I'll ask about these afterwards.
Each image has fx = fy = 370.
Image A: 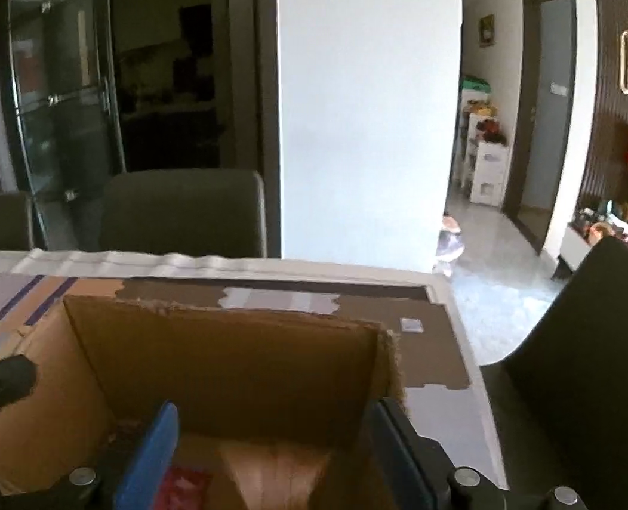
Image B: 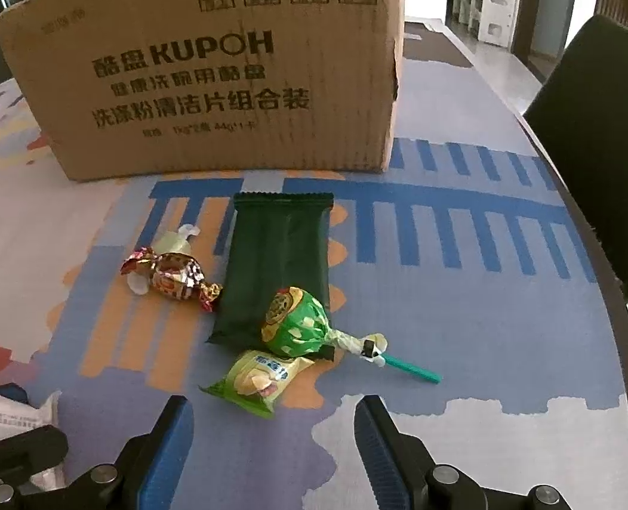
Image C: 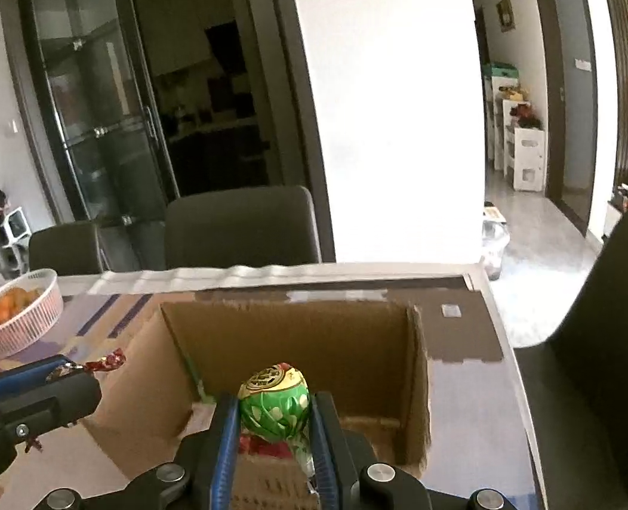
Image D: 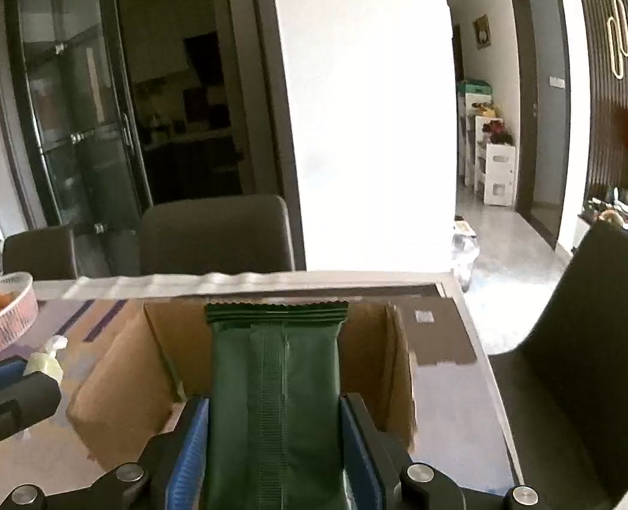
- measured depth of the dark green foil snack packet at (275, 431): 9.6 centimetres
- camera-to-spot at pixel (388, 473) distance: 7.1 centimetres
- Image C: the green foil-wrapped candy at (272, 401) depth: 10.3 centimetres
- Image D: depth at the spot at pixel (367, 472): 7.4 centimetres
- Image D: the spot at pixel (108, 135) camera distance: 148.7 centimetres
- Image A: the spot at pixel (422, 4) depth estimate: 96.5 centimetres
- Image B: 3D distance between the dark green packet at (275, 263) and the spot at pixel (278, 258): 0.3 centimetres
